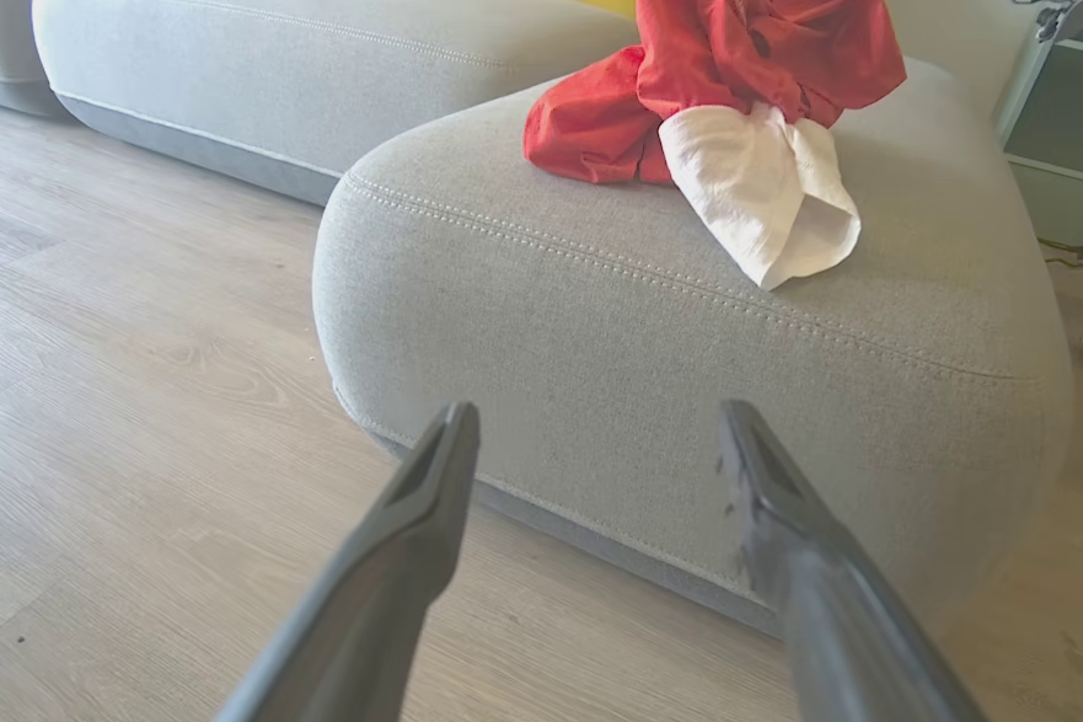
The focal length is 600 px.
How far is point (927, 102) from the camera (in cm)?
69.2
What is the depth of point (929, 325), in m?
0.349
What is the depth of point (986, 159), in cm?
56.0
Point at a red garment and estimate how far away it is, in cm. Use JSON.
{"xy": [741, 33], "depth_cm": 38.1}
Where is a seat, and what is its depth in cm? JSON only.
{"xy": [668, 329], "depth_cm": 38.0}
